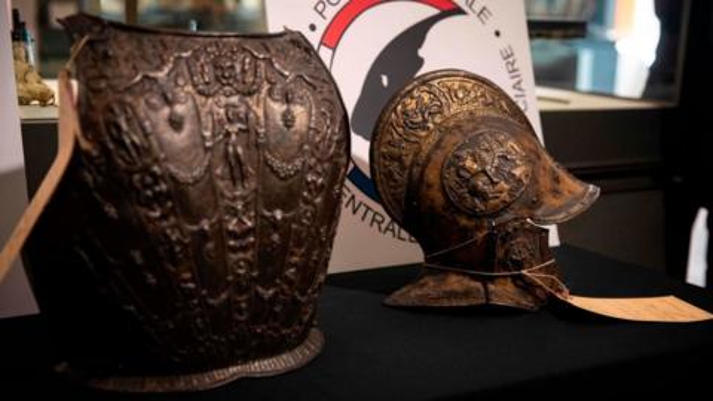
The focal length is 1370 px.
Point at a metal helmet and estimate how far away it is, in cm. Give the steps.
Location: (473, 192)
Opposite edges: (425, 76), (523, 308)
Size in the image = √((523 - 425)² + (308 - 76)²) = 252 px
Actual size ≈ 32.0 cm
Distance = focal length × actual size / size in the image = 1370 × 32.0 / 252 = 174.0 cm
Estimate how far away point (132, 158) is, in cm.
142.0
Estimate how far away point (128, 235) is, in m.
1.436
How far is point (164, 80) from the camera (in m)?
1.430
